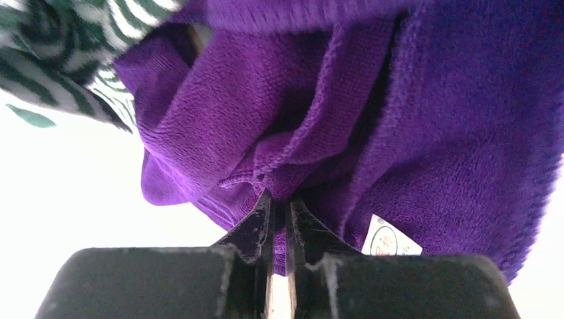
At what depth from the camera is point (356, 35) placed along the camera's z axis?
98 mm

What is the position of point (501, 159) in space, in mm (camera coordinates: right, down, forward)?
(90, 0, 113)

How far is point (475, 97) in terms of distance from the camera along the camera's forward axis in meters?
0.11

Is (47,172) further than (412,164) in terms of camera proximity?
Yes

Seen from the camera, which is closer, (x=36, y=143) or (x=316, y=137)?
(x=316, y=137)

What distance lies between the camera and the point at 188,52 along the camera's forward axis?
0.15 m

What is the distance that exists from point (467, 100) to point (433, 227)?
5.9 cm

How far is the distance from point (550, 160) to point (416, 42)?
0.212 ft

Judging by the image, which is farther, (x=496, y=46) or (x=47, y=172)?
(x=47, y=172)

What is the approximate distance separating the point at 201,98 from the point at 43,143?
28.8 cm

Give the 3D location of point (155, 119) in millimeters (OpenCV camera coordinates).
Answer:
(-58, -19, 139)

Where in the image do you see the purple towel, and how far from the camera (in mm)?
[412, 133], 118 mm

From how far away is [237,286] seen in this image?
0.04 m

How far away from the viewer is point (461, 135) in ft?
0.38

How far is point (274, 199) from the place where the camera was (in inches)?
4.96

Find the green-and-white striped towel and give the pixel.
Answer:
(66, 60)

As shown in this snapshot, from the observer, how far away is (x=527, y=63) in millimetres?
97

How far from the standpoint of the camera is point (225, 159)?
0.14 metres

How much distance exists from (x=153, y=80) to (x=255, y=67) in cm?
6.4

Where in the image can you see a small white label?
(392, 240)
